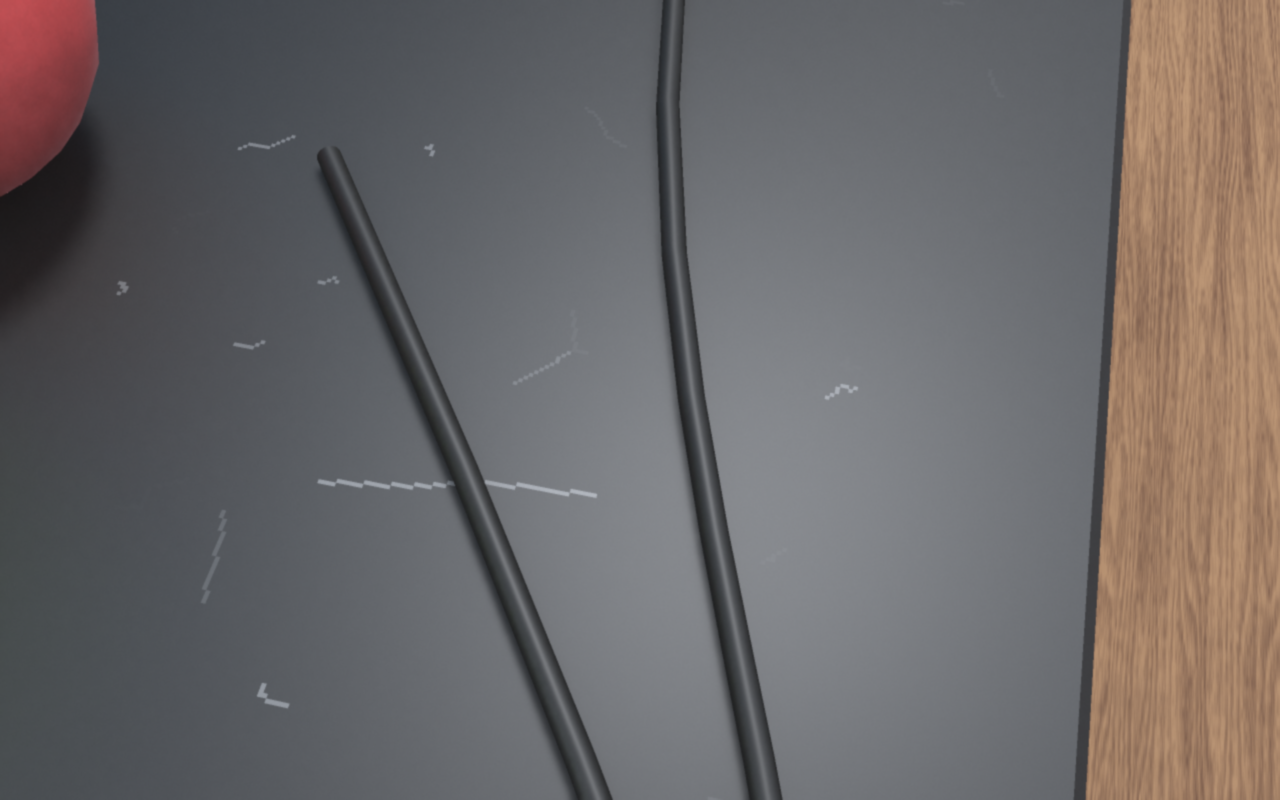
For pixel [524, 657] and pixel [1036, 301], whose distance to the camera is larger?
pixel [1036, 301]
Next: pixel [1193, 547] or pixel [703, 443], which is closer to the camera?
pixel [703, 443]
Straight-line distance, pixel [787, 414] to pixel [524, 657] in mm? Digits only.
55
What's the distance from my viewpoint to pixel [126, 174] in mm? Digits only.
245
